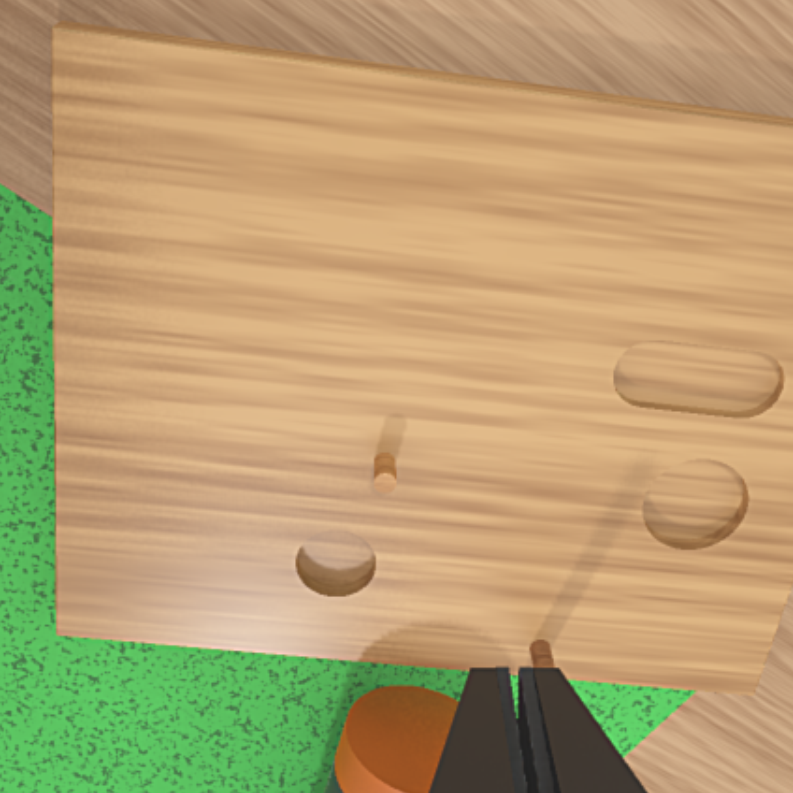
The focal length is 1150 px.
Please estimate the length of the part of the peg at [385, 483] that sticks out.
0.5 in
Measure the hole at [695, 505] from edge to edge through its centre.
1.2 in
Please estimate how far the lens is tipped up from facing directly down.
26 deg
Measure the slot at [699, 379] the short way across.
0.8 in
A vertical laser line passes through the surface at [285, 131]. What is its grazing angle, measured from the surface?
90 deg
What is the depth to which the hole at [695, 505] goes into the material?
0.2 in
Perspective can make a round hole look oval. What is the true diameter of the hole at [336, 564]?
0.9 in
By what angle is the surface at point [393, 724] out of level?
90 deg
